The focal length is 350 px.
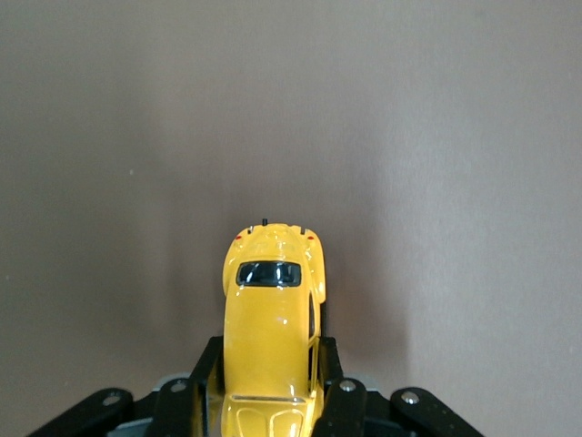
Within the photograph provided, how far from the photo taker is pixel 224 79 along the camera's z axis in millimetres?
178

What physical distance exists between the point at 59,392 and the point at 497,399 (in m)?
0.220

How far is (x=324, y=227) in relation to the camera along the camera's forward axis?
17.0 cm

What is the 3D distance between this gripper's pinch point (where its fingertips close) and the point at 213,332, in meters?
0.033

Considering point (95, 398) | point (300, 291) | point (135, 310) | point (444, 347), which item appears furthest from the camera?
point (135, 310)

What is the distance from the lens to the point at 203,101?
180 mm

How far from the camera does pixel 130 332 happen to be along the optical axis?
0.183 metres

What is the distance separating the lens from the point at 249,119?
0.577ft

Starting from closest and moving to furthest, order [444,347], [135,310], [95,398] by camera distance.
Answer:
[95,398] < [444,347] < [135,310]

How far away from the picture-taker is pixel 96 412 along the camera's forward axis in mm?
102

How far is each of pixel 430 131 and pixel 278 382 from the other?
5.03 inches

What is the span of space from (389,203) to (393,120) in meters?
0.039

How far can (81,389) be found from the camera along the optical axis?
0.611 feet

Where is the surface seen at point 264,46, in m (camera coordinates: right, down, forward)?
(-0.015, -0.088, 0.176)

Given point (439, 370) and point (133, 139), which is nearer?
point (439, 370)

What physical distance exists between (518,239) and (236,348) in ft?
0.431

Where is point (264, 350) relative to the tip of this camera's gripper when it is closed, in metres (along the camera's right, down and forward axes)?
(-0.001, -0.014, -0.032)

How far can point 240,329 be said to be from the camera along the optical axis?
5.28 inches

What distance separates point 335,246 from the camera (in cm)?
16.9

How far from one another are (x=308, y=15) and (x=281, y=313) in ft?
0.468

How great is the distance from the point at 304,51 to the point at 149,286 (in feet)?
0.466

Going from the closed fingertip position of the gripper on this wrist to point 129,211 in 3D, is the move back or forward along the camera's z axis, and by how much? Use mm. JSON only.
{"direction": "forward", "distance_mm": 20}

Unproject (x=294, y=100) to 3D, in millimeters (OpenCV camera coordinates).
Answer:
(0, -60, 173)

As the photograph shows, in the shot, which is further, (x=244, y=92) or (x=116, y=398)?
(x=244, y=92)

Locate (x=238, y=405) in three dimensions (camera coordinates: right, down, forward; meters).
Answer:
(-0.021, 0.069, 0.133)

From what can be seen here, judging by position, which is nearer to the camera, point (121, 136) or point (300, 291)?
point (300, 291)

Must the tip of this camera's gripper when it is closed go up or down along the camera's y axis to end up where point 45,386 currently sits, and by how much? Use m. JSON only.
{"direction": "down", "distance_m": 0.026}
